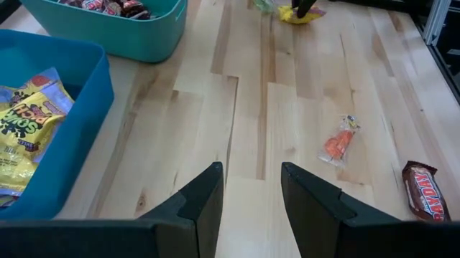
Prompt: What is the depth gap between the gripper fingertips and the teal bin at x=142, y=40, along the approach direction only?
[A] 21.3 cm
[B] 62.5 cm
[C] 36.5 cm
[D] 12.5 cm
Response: [A]

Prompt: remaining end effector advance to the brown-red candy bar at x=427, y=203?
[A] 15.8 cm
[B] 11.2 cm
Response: [B]

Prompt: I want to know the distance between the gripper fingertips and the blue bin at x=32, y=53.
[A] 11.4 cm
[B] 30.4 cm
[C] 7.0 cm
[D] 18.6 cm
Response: [B]

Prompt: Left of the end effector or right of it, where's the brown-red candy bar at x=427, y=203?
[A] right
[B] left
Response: [A]

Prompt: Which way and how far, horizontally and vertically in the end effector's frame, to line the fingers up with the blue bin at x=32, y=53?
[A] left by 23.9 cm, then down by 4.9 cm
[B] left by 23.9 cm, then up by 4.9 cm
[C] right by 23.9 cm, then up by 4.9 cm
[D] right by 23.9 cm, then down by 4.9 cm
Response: [B]

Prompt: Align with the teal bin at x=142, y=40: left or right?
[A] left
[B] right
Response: [A]

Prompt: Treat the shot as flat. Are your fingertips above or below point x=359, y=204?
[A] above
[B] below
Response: [A]

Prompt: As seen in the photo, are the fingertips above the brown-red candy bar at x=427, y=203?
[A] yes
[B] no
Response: [A]

